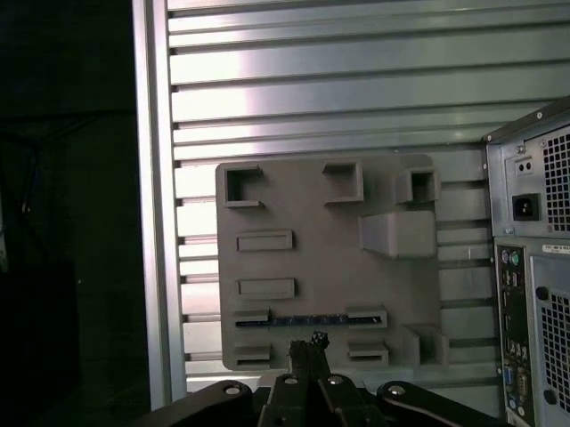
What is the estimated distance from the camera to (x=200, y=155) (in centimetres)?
36.5

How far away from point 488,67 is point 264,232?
28.3 cm

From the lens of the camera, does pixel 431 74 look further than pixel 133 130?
No

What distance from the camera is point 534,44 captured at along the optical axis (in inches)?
14.01

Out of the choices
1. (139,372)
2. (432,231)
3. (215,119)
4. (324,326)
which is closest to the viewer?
(432,231)

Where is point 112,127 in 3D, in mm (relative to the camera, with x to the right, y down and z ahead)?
(-580, -308, 1189)

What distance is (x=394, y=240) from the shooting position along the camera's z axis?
213mm

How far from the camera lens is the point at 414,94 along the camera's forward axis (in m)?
0.358

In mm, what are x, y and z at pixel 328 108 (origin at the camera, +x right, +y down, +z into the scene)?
(46, -113, 360)

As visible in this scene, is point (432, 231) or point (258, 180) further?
point (258, 180)

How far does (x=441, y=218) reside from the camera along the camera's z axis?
35.5 centimetres

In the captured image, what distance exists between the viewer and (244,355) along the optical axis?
329mm

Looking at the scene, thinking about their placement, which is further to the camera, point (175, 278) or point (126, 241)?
point (126, 241)

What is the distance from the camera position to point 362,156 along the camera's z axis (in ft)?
1.171

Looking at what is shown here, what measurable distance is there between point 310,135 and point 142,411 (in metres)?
1.191

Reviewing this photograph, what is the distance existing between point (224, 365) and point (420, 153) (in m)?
0.291

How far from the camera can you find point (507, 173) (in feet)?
1.109

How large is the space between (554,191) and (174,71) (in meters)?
0.368

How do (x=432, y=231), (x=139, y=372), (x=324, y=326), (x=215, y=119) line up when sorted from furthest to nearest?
(x=139, y=372)
(x=215, y=119)
(x=324, y=326)
(x=432, y=231)

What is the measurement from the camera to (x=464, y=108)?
0.356m

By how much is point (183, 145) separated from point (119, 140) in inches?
37.52

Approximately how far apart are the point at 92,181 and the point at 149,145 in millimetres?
970

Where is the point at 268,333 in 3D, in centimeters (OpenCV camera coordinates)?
(-1.5, 11.4, 35.0)
